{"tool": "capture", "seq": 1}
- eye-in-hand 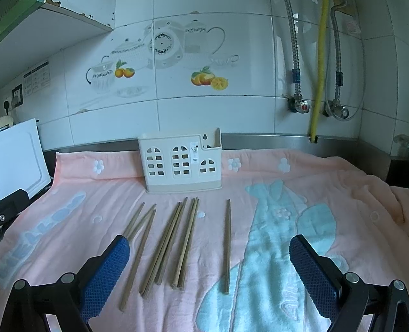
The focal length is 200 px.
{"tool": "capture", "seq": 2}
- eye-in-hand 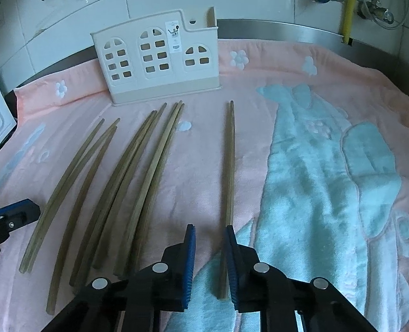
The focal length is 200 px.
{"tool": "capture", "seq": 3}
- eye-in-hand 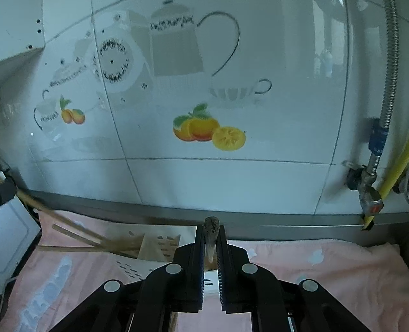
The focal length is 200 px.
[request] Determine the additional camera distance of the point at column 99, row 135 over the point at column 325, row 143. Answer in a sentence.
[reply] My estimate is 6.7 cm.
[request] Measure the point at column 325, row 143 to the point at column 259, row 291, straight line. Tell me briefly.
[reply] Approximately 24.6 cm.
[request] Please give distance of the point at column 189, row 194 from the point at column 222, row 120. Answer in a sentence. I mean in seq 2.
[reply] The distance is about 11.8 cm.
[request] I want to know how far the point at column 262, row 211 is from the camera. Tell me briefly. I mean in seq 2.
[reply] Approximately 14.7 cm.
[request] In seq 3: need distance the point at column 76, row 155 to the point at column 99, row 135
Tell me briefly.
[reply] Around 9.7 cm, point to point.
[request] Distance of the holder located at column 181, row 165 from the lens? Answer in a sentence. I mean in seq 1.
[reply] The camera is 46.1 cm from the holder located at column 181, row 165.
